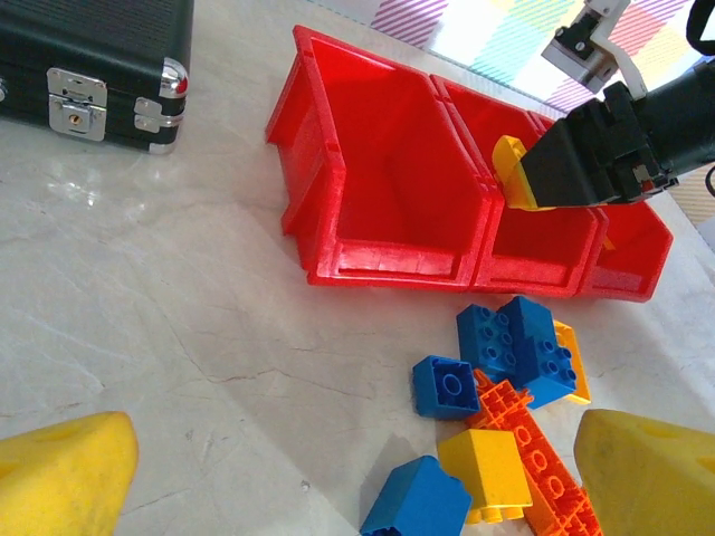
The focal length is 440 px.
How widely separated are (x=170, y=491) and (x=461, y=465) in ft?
0.48

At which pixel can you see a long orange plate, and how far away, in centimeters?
(531, 441), 26.7 centimeters

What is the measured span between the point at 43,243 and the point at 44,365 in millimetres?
66

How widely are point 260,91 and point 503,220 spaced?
0.835 ft

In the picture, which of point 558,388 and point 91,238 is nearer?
point 91,238

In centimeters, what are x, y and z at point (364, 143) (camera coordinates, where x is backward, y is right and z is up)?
(-38.9, 1.2, 11.2)

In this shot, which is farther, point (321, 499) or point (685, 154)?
point (685, 154)

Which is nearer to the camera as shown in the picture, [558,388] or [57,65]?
[57,65]

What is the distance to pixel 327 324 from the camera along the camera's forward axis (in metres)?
0.27

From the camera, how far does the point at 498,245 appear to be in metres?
0.41

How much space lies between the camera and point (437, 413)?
10.19 inches

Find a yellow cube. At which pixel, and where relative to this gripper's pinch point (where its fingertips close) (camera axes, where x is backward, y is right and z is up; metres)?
(486,469), offset (-0.135, 0.070, -0.069)

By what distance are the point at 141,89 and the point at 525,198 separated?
24.9cm

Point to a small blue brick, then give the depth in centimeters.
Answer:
(447, 385), 26.9 centimeters

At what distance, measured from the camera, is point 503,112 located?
402mm

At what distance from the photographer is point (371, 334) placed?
28.4 centimetres

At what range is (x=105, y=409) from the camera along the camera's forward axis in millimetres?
193

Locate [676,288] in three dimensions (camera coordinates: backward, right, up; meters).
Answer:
(-0.545, 0.409, -0.024)

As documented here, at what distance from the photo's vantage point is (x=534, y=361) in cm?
28.6

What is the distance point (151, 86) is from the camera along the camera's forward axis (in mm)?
238
